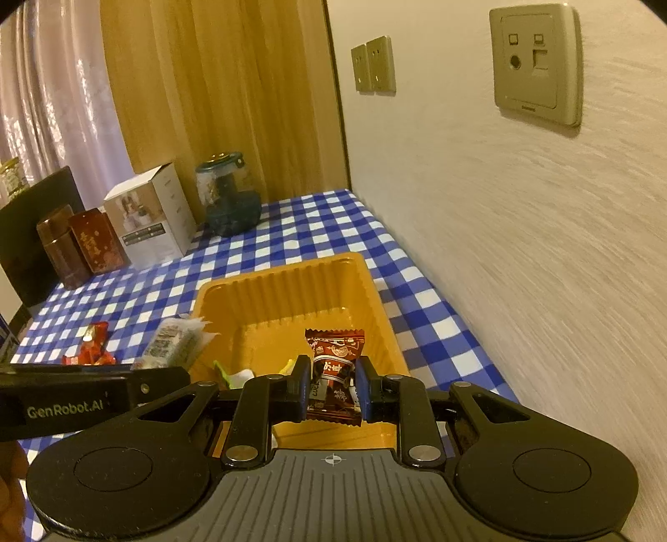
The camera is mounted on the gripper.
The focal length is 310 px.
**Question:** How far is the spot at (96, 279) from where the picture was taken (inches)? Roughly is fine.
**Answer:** 24

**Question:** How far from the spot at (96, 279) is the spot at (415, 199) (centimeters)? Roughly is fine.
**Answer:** 72

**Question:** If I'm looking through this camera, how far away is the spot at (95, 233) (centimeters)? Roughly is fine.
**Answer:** 55

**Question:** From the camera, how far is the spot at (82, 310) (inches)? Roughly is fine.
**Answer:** 20

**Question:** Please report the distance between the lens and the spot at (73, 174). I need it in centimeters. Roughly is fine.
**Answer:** 118

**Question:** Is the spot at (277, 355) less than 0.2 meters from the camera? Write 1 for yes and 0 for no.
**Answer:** 0

